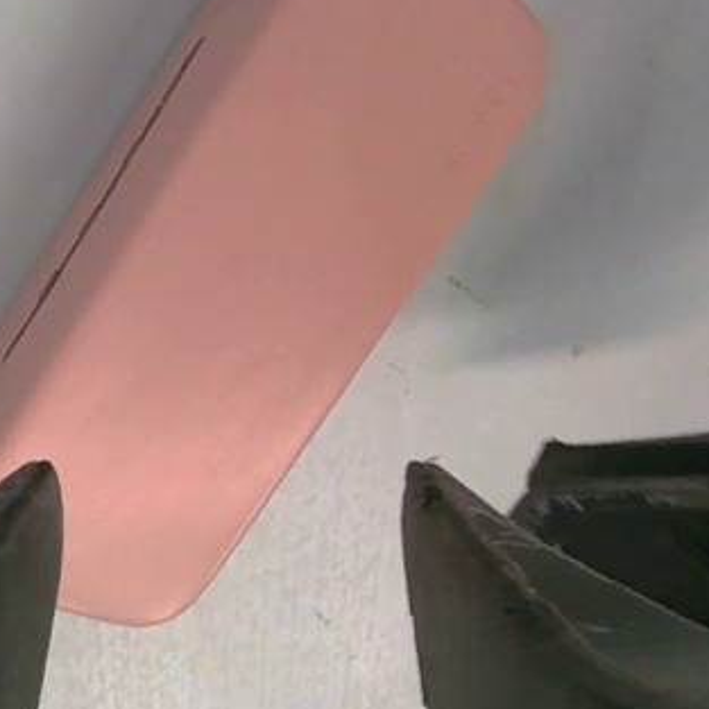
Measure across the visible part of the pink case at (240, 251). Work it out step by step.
Actual span ≈ 7.2 cm
Opposite edges: (105, 161), (375, 340)
Span in the image = √((375 − 105)² + (340 − 161)²) = 324 px
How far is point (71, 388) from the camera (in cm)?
19.6
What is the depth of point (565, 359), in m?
0.304
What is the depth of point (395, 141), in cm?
20.1
